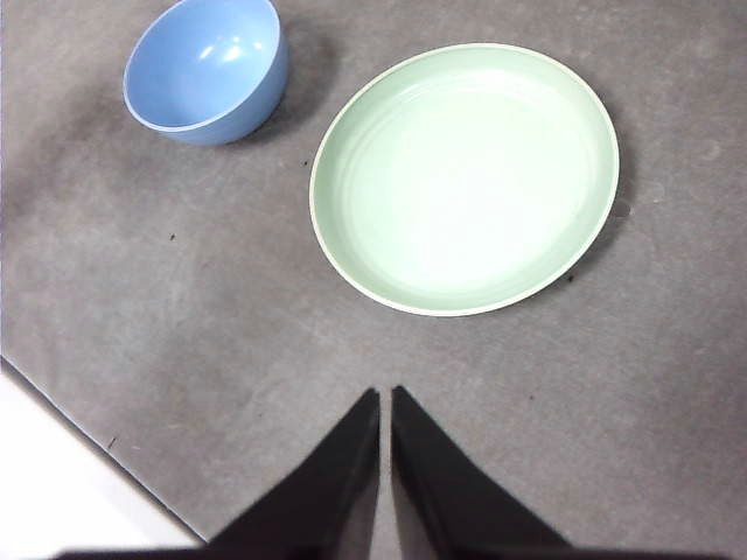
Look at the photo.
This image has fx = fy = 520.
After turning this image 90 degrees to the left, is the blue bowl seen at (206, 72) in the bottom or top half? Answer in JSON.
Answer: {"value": "bottom"}
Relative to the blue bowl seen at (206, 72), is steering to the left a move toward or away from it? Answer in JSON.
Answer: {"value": "toward"}
